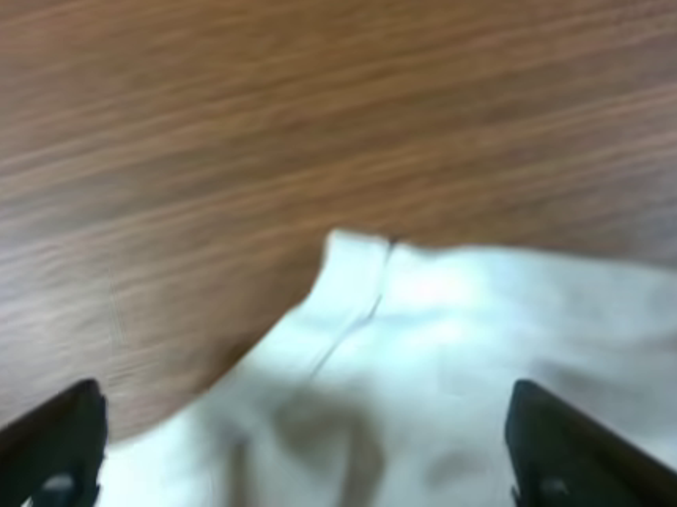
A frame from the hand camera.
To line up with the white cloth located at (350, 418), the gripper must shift right.
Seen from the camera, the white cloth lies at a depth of 12.8 cm.
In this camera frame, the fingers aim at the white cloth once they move down.
